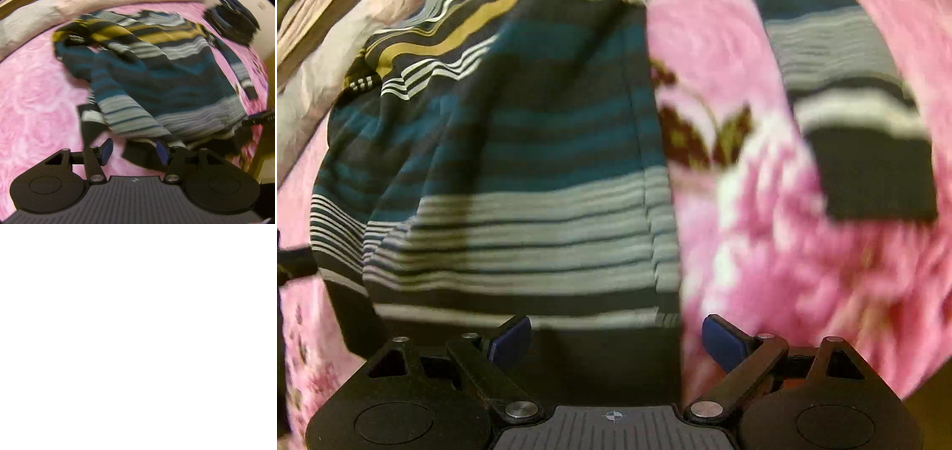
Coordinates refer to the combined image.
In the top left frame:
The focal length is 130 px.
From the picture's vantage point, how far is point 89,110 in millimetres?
204

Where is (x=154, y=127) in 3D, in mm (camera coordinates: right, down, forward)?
(22, 19, 168)

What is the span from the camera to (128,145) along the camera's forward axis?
0.206 metres

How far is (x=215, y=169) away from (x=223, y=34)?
758 mm

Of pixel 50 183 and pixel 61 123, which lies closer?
pixel 50 183

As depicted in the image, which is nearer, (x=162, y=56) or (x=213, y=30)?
(x=162, y=56)

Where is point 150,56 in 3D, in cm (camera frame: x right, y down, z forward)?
(2.8, -11.8, 24.9)

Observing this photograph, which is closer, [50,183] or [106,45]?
[50,183]

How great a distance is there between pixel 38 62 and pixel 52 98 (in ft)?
0.464

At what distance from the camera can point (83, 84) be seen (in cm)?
24.3

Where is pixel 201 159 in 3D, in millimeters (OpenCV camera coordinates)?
(45, 32, 78)

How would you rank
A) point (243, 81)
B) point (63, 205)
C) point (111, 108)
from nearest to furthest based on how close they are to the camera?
point (63, 205) < point (111, 108) < point (243, 81)

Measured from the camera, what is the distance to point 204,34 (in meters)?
0.407

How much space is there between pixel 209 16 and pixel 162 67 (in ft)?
2.173

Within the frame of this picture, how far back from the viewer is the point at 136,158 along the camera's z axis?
20.0cm

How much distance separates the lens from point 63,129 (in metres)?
0.204

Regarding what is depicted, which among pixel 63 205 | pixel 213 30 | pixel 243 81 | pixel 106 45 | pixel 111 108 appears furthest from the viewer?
pixel 213 30

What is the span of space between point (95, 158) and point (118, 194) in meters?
0.042

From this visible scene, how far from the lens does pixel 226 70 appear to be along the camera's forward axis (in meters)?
0.351

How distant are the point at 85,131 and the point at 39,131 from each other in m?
0.103

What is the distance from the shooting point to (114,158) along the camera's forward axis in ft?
0.659

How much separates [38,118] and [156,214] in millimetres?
263

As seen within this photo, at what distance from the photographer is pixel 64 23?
321mm
